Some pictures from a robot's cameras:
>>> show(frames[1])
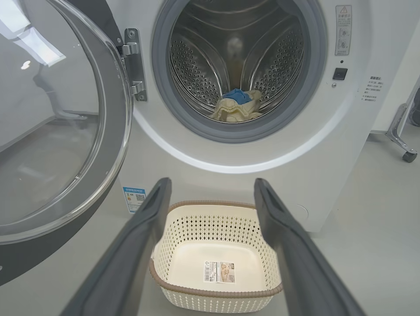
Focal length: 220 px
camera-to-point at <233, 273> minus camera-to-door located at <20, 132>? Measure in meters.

0.31

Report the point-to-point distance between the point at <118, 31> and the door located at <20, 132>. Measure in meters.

0.22

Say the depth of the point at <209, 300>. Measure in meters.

0.39

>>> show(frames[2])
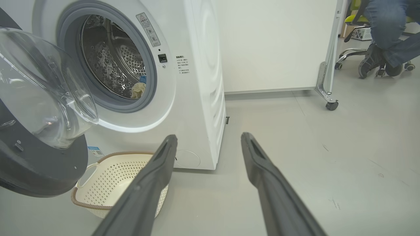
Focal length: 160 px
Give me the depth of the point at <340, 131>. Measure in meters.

0.74

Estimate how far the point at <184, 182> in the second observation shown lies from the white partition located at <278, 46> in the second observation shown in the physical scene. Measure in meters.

0.88

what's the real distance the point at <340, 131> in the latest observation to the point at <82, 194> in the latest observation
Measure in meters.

1.08

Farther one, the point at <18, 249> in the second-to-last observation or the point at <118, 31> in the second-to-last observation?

point at <118, 31> in the second-to-last observation

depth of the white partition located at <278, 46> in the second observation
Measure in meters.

0.92

